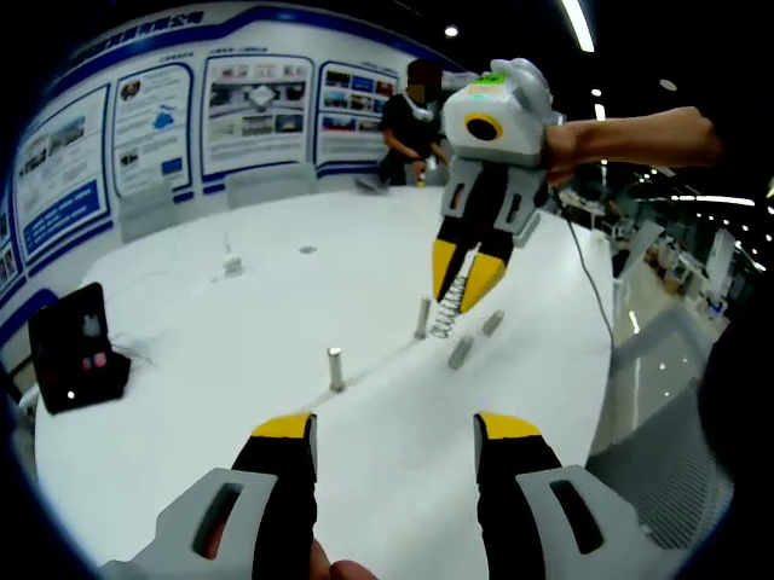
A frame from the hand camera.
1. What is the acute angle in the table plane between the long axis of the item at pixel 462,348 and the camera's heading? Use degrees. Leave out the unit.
32
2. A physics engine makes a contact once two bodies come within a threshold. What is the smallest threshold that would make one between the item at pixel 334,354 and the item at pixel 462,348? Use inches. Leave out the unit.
4.8
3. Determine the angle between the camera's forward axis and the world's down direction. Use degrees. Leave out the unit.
58
